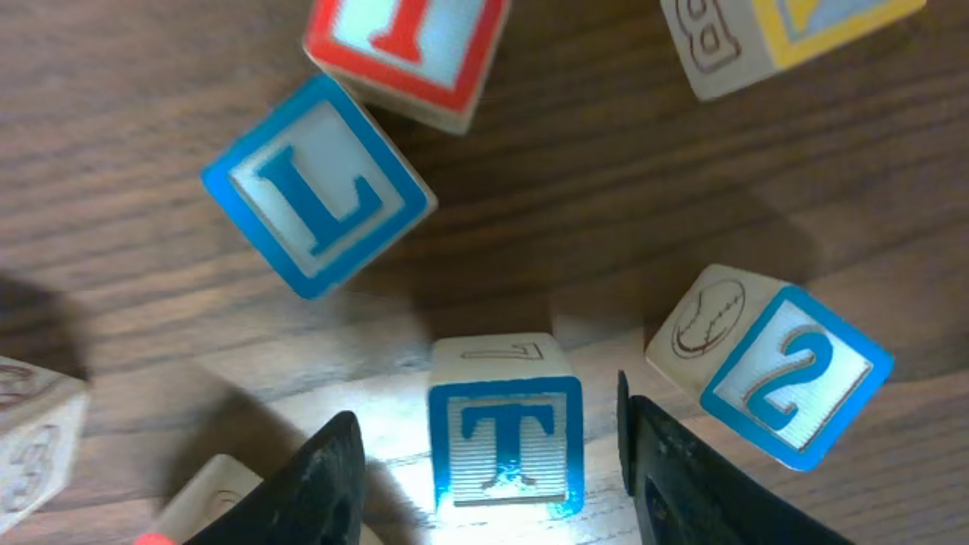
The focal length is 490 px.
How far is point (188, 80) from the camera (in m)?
0.114
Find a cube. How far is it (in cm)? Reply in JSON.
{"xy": [409, 47], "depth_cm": 8.7}
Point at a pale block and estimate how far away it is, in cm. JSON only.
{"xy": [506, 386], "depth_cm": 9.6}
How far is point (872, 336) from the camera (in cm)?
13.2
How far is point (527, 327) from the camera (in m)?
0.126
